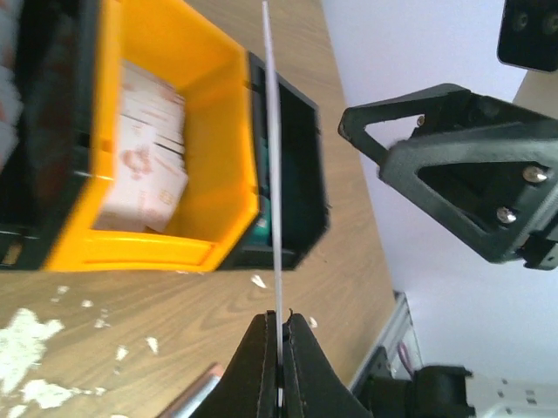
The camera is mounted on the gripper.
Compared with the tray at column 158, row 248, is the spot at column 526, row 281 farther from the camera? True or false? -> true
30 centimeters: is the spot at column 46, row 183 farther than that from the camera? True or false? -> false
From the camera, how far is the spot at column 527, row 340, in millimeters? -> 657 millimeters
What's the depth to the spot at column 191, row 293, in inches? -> 11.4 inches
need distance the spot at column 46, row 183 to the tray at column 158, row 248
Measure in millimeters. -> 75 millimeters
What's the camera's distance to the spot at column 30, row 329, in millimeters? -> 192 millimeters
